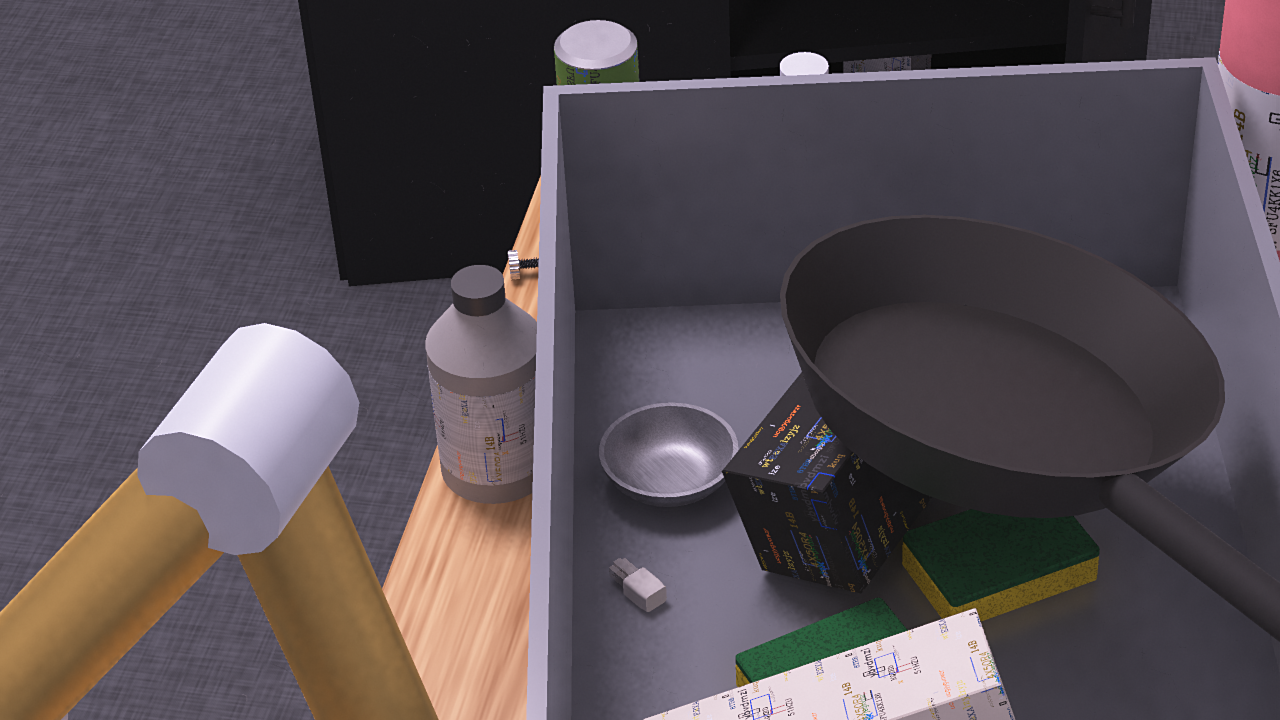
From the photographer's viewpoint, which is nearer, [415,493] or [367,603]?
[367,603]

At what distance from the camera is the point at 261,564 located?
1.114 metres

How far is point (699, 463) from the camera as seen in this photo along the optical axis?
5.119 ft

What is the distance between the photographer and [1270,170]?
159.9 centimetres

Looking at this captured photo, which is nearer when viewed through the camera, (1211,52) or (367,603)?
(367,603)

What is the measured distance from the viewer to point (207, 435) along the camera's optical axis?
105.9 centimetres

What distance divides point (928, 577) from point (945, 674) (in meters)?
0.256

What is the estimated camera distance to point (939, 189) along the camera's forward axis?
1620mm

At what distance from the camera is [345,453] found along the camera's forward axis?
254.5 centimetres

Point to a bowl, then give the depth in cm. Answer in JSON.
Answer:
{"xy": [667, 453], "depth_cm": 156.8}

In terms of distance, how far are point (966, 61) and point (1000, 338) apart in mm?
1545

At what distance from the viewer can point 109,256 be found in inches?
110.08

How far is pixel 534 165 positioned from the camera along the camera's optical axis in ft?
8.710

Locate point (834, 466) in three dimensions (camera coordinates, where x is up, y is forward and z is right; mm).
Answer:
(-57, 1419, 104)

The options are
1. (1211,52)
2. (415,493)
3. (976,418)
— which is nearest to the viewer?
(976,418)

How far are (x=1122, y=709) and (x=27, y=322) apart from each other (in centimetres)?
159.9

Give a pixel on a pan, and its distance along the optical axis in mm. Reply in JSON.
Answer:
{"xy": [1013, 379], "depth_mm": 1438}

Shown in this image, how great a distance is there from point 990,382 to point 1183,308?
0.273 metres

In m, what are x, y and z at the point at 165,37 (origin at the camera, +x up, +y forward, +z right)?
(0.380, 3.110, -0.559)
